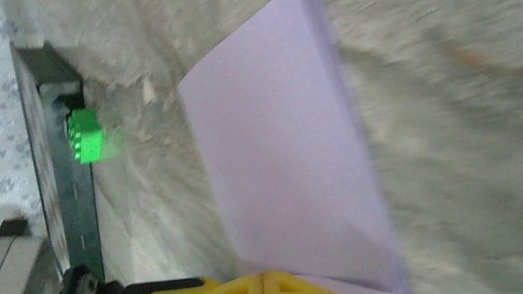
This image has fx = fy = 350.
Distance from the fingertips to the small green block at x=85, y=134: 30.5 centimeters.
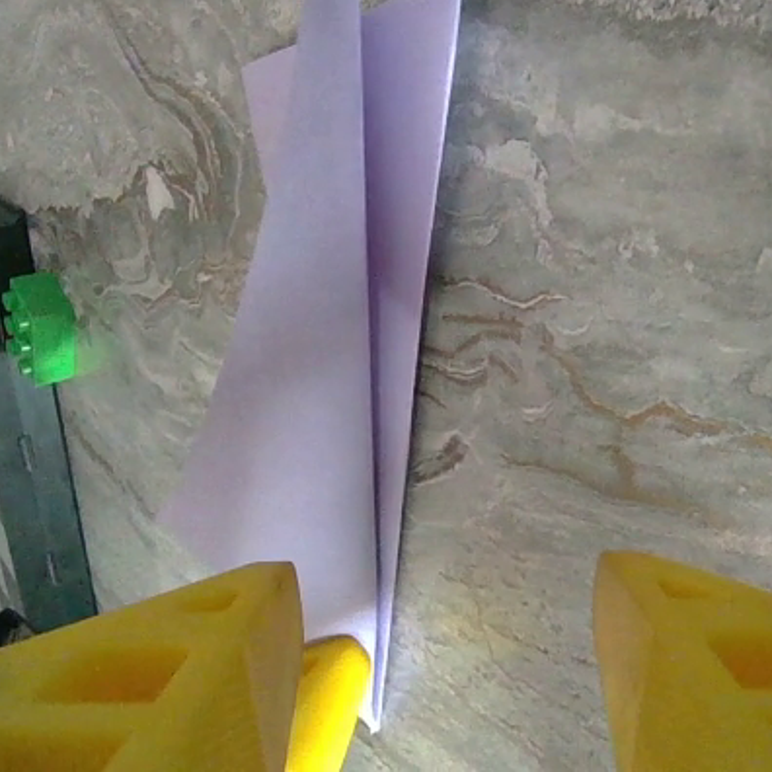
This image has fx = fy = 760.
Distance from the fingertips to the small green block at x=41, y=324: 33.3 centimeters.
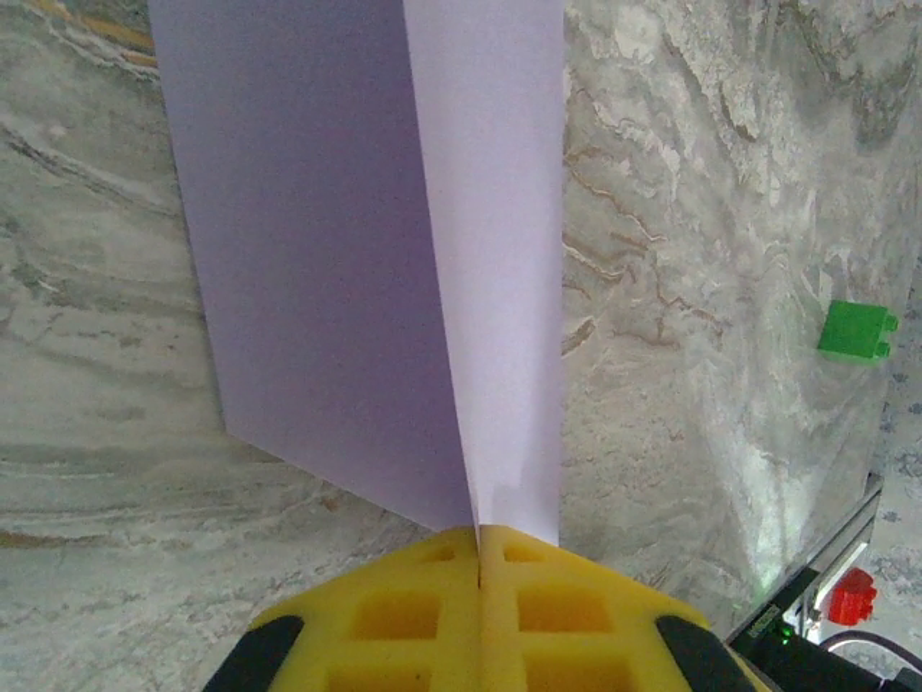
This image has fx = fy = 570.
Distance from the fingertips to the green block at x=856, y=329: 32.8 centimeters.
